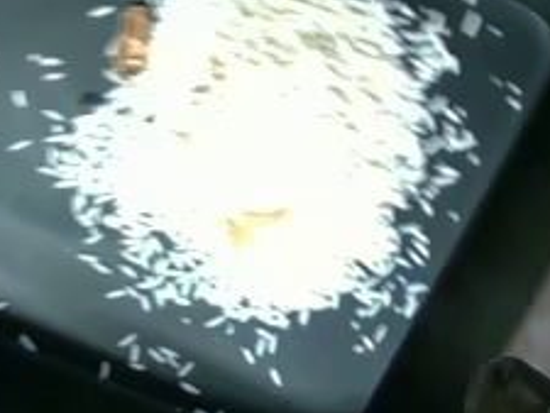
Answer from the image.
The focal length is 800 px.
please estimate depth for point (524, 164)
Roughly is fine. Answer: 10 in
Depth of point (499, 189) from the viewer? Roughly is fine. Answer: 10 in
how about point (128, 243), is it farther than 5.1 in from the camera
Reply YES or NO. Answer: YES
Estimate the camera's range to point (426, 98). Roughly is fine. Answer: 10 in
